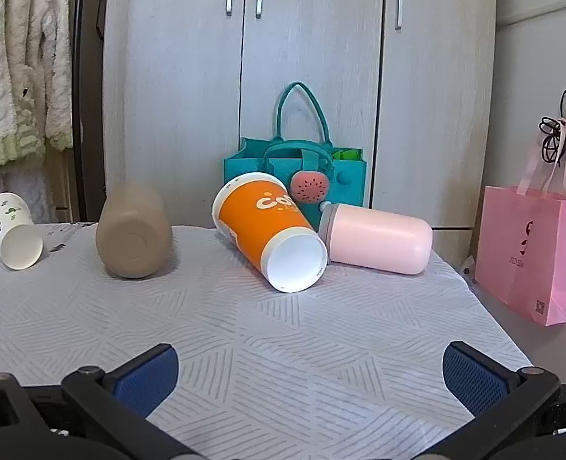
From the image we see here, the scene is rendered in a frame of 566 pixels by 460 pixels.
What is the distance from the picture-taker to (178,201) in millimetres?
1011

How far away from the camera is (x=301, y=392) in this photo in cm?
23.3

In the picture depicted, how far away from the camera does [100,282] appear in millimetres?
353

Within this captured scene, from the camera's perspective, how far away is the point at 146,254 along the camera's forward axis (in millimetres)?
353

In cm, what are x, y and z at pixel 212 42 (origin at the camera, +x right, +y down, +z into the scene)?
(-17.2, -44.8, 90.3)

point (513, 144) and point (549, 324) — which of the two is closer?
point (549, 324)

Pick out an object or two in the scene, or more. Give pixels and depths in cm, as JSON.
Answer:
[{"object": "pink cup", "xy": [379, 240], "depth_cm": 39.3}, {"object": "pink bag", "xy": [527, 253], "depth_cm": 76.2}, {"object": "teal tote bag", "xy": [296, 165], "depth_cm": 82.0}, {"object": "grey wardrobe", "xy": [304, 7], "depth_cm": 89.8}, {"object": "tan cup", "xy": [133, 231], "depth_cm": 34.4}, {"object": "orange paper cup", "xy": [268, 231], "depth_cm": 35.5}]

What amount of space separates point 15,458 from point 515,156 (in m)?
1.139

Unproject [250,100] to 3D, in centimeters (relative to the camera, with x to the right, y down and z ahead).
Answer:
(-8.0, -31.2, 95.6)

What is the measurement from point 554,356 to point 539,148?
1.509 ft

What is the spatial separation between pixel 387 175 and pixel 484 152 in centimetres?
31.2

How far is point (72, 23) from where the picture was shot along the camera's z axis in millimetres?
820

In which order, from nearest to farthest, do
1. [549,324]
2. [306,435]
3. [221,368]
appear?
[306,435] → [221,368] → [549,324]

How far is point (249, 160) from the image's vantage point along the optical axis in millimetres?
816

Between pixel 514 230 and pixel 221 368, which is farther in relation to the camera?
pixel 514 230

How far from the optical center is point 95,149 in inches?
45.37

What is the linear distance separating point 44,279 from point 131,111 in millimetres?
685

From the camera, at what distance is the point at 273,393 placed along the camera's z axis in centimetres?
23.2
